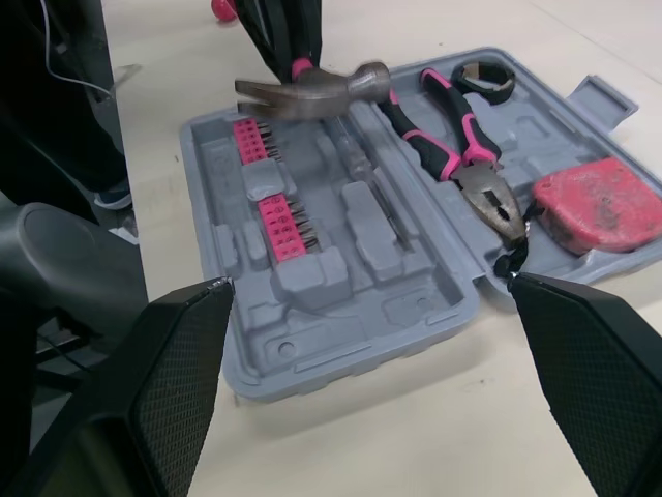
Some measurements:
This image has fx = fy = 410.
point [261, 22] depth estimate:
19.5 cm
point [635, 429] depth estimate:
6.0 cm
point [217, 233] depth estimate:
22.4 cm
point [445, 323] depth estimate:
18.5 cm
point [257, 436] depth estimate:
17.3 cm
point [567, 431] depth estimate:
7.8 cm
